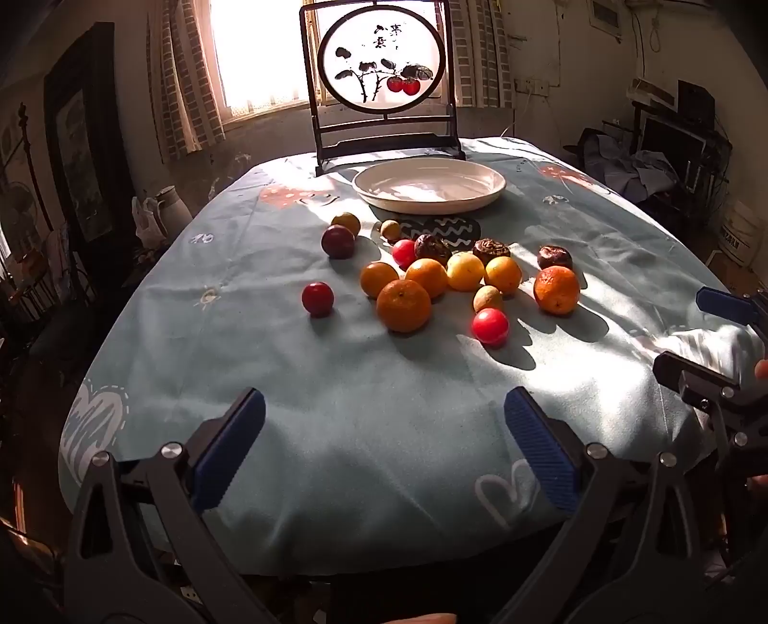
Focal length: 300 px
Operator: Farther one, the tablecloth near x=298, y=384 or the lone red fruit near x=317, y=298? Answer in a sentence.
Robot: Of the pair the tablecloth and the lone red fruit near x=317, y=298, the one farther out is the lone red fruit.
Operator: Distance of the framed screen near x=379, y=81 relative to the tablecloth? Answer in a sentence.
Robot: The estimated distance from the framed screen to the tablecloth is 0.688 m.
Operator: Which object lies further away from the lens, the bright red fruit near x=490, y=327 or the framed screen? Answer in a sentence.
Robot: Of the two, the bright red fruit near x=490, y=327 and the framed screen, the farther is the framed screen.
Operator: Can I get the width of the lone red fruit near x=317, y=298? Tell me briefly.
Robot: The lone red fruit near x=317, y=298 measures 0.030 m across.
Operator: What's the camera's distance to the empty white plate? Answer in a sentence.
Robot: Relative to the camera, the empty white plate sits at a depth of 0.498 m.
